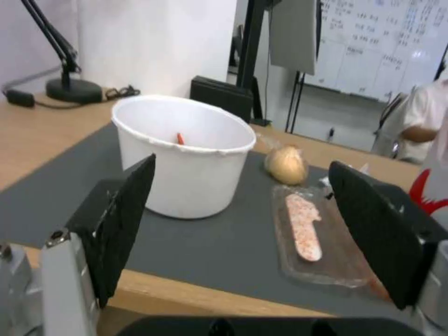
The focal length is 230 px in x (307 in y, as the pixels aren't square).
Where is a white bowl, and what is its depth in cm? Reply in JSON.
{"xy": [196, 178], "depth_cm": 30.7}
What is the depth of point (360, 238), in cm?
9.9
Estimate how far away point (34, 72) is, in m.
0.718
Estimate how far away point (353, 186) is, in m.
0.103
